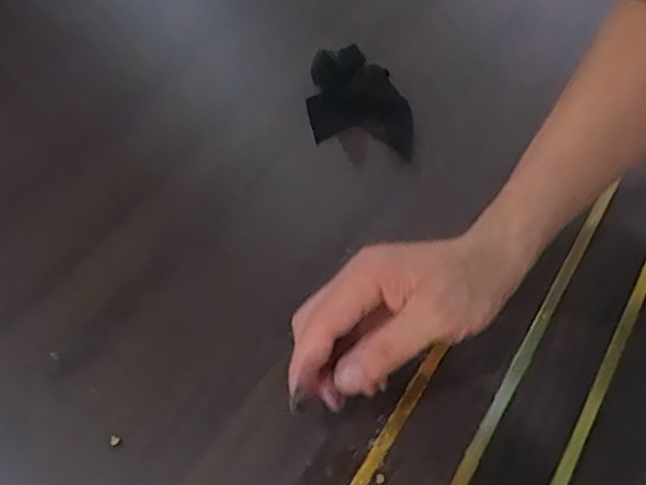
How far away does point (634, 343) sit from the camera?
431 millimetres

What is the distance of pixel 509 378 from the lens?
0.417 meters

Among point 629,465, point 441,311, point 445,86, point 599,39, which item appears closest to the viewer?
point 441,311

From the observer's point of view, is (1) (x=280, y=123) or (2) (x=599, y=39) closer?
(2) (x=599, y=39)

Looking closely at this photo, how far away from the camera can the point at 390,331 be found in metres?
0.348

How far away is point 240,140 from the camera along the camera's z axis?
0.544m

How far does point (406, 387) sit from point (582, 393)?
0.373 feet

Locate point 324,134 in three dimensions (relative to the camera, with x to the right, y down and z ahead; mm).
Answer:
(1, -94, 550)

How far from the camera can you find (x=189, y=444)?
39.8cm

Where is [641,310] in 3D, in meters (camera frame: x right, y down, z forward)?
(0.223, 0.048, 0.445)

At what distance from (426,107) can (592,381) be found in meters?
0.279

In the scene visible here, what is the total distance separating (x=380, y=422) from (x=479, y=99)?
31.9 cm

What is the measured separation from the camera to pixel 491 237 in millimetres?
372

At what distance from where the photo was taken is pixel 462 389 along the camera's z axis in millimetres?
415

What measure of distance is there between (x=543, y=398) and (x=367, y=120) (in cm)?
27.7

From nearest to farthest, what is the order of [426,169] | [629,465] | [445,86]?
[629,465], [426,169], [445,86]

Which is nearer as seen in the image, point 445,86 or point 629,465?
point 629,465

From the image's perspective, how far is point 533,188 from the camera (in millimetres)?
388

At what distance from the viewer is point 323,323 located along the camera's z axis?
351mm

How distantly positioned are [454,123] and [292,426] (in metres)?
0.304

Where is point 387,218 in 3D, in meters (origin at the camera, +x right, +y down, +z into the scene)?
(0.050, -0.018, 0.489)

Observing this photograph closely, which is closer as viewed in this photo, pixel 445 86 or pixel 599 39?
pixel 599 39

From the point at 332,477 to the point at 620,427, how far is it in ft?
0.603
